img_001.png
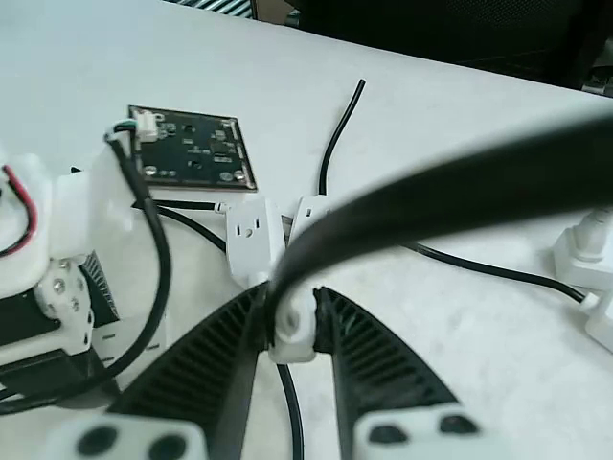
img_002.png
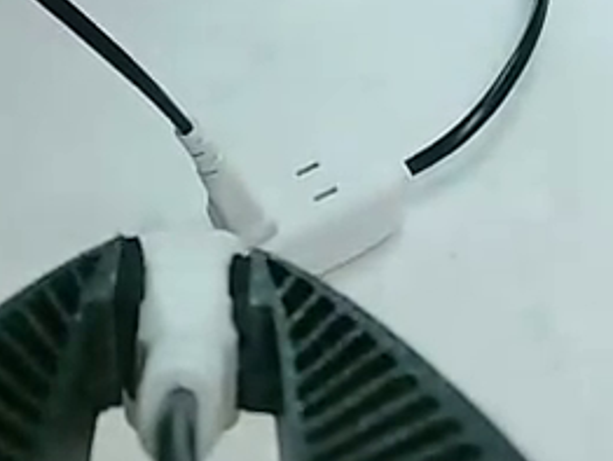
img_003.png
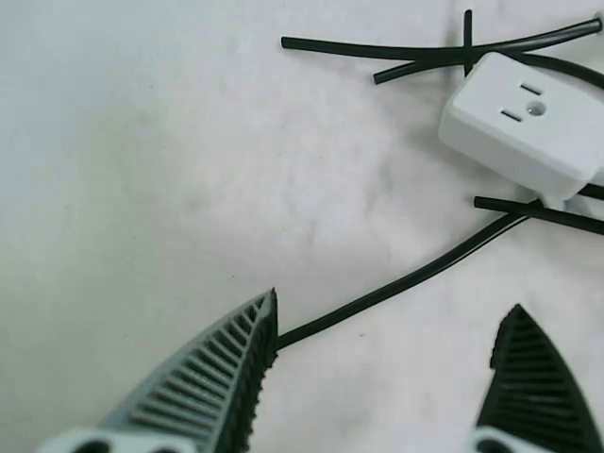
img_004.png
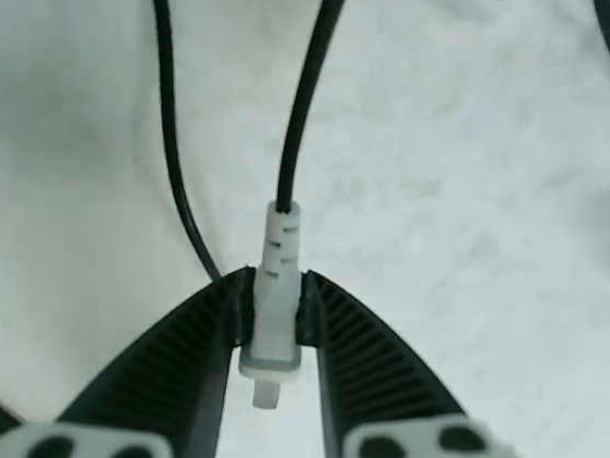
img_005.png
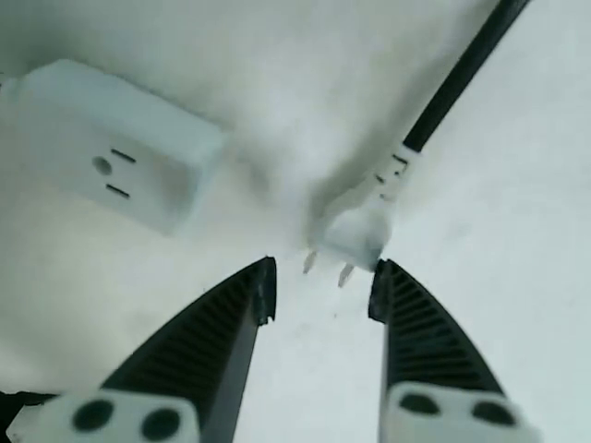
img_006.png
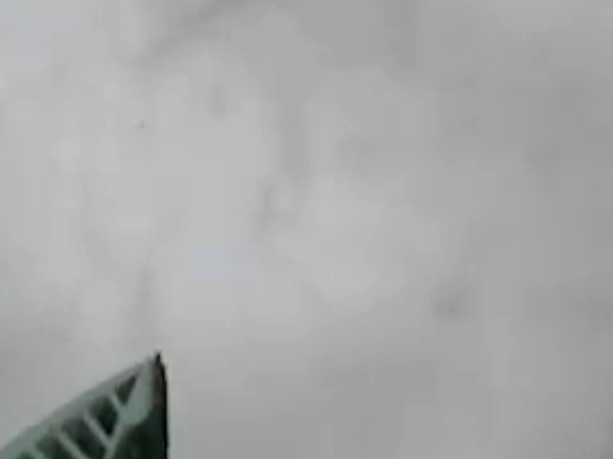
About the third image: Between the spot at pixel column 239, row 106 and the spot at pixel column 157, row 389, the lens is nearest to the spot at pixel column 157, row 389.
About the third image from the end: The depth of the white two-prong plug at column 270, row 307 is 12.3 cm.
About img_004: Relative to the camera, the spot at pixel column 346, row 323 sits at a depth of 11.1 cm.
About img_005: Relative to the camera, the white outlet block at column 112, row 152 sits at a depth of 10.0 cm.
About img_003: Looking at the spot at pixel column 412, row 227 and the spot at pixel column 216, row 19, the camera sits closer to the spot at pixel column 412, row 227.
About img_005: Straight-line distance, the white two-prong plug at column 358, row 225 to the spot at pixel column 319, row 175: 1.8 cm.
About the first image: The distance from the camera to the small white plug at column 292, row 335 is 11.9 cm.
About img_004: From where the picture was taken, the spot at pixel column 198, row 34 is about 17.1 cm away.
